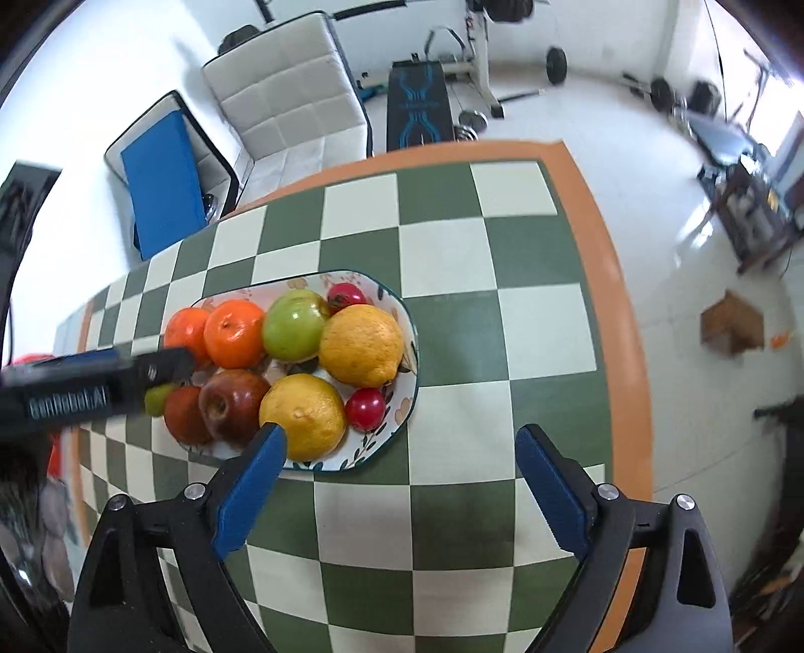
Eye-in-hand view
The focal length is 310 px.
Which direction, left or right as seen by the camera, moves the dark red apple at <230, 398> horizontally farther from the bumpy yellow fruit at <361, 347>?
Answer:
Left
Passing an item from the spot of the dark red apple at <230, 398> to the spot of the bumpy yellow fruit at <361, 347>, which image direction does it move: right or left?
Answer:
Right
